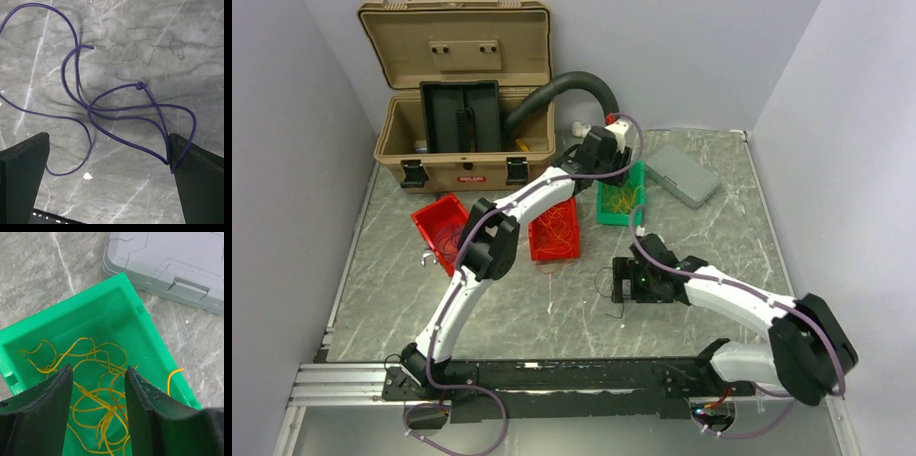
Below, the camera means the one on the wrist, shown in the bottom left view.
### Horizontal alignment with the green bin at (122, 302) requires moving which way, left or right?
Right

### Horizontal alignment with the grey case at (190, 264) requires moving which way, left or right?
Right

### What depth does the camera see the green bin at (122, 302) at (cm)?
17.6 cm

